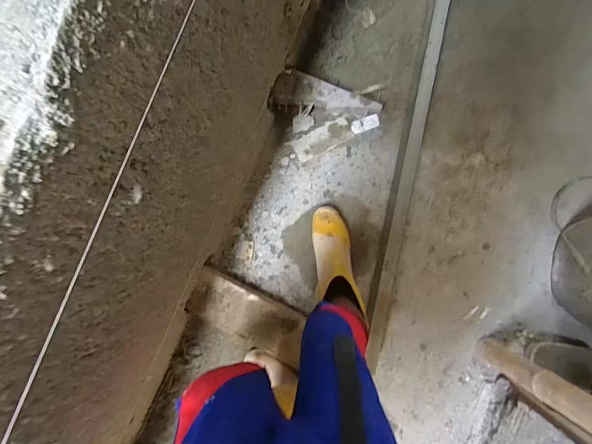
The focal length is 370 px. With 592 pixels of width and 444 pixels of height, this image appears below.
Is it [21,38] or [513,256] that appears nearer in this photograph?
[21,38]

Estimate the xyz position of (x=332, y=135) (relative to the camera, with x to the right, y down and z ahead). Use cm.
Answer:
(11.0, -26.3, 111.4)

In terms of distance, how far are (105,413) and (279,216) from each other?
25.67 inches

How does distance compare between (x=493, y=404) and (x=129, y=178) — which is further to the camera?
(x=493, y=404)

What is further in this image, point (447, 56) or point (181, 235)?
point (447, 56)

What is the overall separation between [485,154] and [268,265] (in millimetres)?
741

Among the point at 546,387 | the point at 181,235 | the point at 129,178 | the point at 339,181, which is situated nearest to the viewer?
the point at 129,178

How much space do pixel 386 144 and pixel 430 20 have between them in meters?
0.38

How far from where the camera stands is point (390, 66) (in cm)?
113.1

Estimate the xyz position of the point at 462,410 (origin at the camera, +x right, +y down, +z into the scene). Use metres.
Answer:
(0.503, 0.572, 1.113)

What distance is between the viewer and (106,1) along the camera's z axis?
29.9cm

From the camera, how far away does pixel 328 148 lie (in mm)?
1120

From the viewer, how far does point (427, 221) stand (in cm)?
112.3

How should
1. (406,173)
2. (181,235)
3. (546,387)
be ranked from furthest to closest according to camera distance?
1. (406,173)
2. (546,387)
3. (181,235)

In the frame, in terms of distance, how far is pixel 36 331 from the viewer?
0.38 meters

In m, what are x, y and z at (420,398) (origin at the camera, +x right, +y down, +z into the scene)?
(0.379, 0.538, 1.119)

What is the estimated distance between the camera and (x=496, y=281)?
1.11 meters

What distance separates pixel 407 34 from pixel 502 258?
2.459 ft

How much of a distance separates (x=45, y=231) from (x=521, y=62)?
1.33m

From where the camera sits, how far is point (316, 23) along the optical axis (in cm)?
110.4

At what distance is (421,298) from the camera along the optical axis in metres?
1.11

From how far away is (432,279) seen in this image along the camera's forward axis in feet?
3.65

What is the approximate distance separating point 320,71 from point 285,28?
318 millimetres
